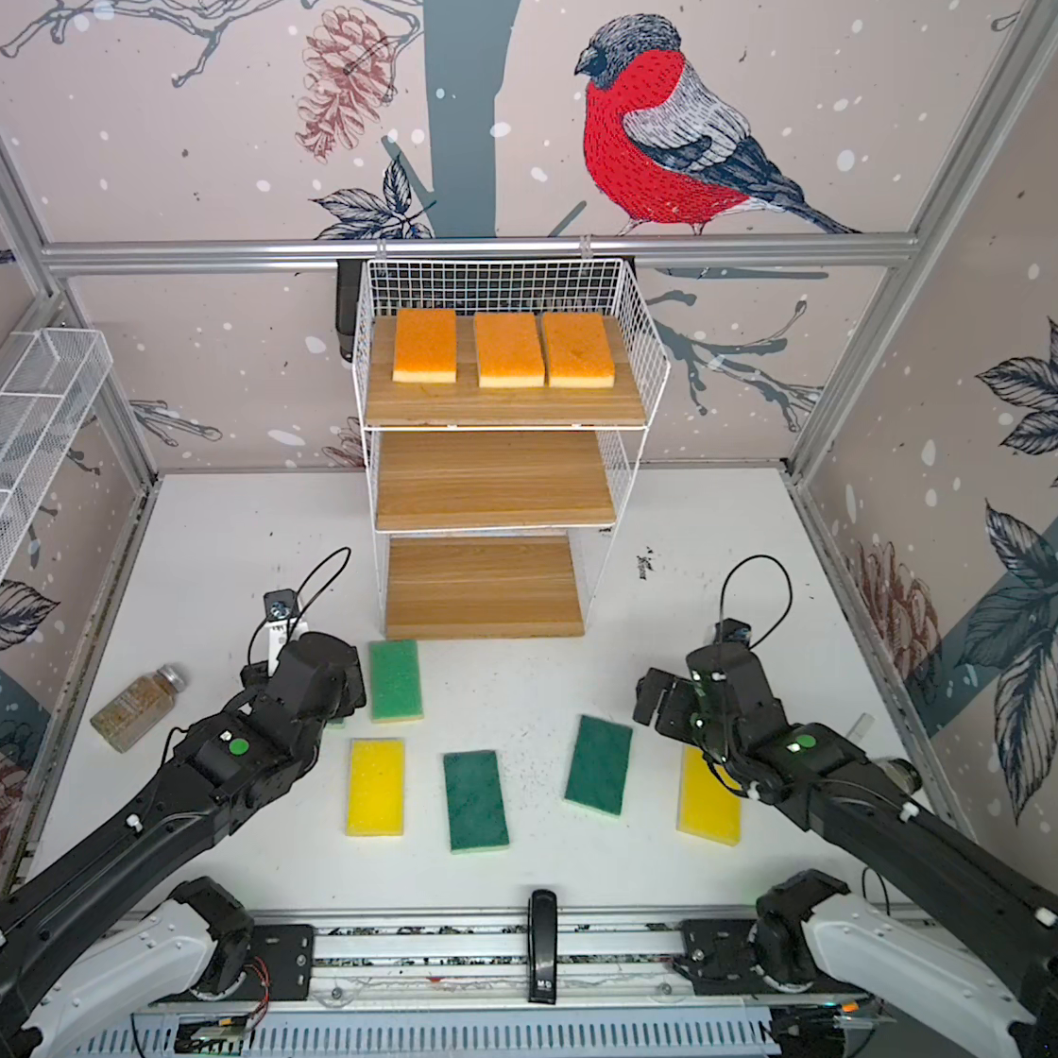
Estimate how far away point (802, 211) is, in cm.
93.1
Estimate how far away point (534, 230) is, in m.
0.96
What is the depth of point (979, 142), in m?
0.83
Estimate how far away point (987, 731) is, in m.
0.84
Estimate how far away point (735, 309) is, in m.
1.04
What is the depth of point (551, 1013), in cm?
71.4
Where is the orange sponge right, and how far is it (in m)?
(578, 353), 0.747 m
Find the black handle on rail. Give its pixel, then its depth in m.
(541, 910), 0.750 m
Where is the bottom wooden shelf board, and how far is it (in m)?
(438, 588), 1.060 m
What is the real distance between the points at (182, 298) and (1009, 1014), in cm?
116.6
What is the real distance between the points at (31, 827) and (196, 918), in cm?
39.5
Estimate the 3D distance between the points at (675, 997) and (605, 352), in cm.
69.1
